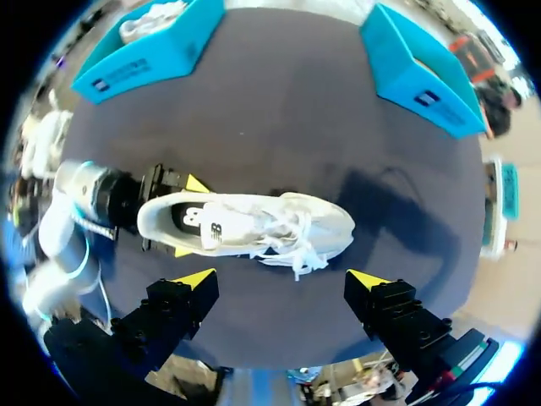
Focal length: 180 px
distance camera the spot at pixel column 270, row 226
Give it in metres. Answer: 0.191 m
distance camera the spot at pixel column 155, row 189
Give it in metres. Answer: 0.213 m
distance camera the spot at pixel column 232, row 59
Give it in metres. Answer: 0.267 m
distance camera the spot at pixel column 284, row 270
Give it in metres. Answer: 0.286 m
